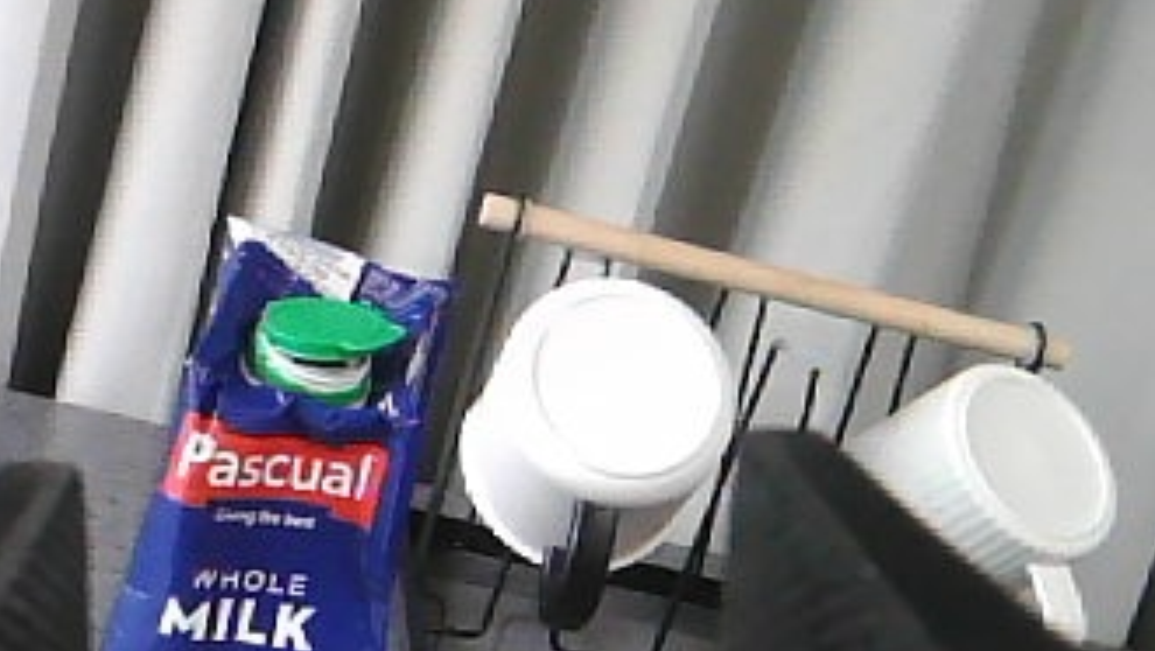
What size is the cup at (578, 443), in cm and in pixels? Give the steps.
True size ≈ 11.7 cm
Opposite edges: (501, 542), (686, 308)
Size in pixels = √((686 - 501)² + (542 - 308)²) = 298 px
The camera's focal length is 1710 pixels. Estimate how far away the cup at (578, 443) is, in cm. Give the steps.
Distance = focal length × true size / size in pixels = 1710 × 11.7 / 298 = 67.1 cm
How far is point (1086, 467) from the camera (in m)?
0.65
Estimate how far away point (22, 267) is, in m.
0.82
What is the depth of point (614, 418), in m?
0.61
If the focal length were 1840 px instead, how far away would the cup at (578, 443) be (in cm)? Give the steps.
Distance = focal length × true size / size in pixels = 1840 × 11.7 / 298 = 72.2 cm
